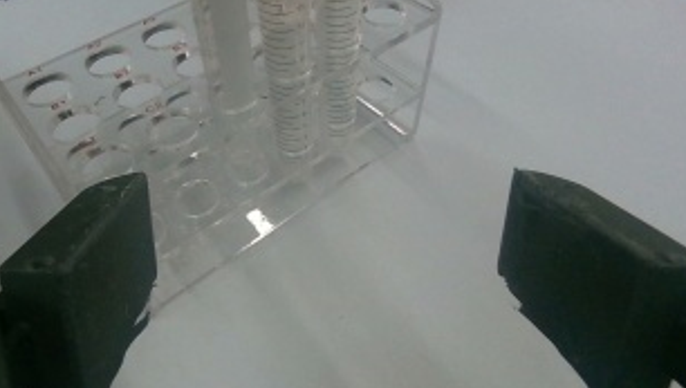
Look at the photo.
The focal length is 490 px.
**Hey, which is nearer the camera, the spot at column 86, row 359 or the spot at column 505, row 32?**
The spot at column 86, row 359

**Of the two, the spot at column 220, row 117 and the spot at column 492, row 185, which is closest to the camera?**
The spot at column 220, row 117

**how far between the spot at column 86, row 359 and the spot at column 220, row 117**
10.6cm

